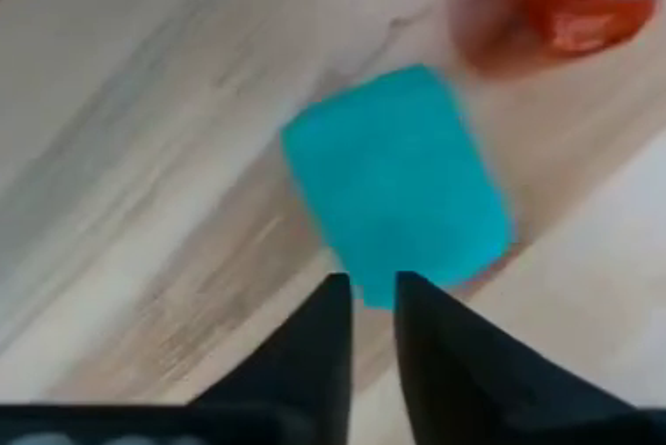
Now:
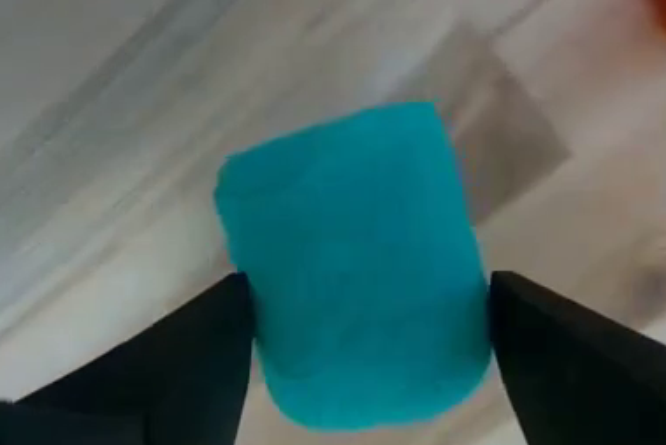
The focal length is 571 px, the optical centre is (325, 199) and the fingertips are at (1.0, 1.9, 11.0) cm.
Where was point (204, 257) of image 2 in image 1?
[172, 249]
